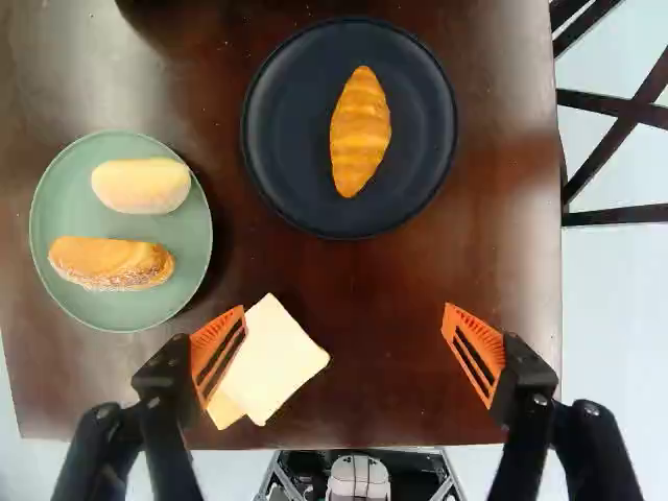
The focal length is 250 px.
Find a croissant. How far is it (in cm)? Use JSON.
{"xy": [361, 132], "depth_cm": 25.9}
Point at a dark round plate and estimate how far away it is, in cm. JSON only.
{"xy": [287, 173], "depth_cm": 31.0}
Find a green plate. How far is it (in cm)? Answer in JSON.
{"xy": [78, 223], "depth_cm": 32.6}
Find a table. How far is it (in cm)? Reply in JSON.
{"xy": [418, 283], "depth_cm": 31.5}
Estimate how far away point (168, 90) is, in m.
0.314
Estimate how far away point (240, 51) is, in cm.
30.6
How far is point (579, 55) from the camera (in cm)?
92.4
